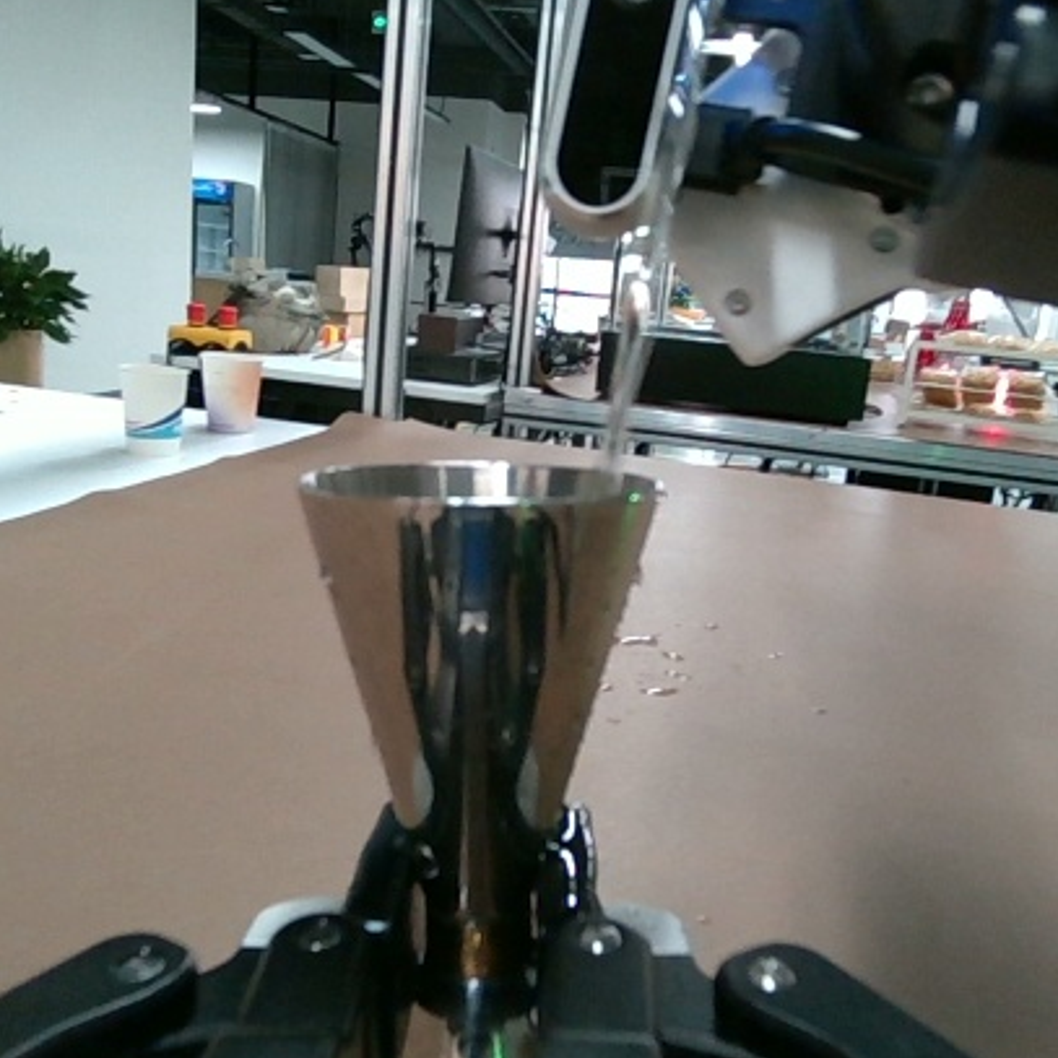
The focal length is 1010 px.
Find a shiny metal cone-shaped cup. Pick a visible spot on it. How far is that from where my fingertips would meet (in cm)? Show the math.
Where the fingertips would meet: at (483, 899), depth: about 16.4 cm
Shiny metal cone-shaped cup: at (477, 578), depth: about 10.5 cm
Forward = object depth - fingertip depth = 10.5 - 16.4 = -5.9 cm
Right of the fingertips: about 0.3 cm
Down from the fingertips: about -5.6 cm
Total distance = sqrt(forward^2 + right^2 + down^2) = sqrt((-5.9)^2 + 0.3^2 + (-5.6)^2) = 8.1 cm
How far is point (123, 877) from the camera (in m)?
0.313
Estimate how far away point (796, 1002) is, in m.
0.105
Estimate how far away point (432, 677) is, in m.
0.110
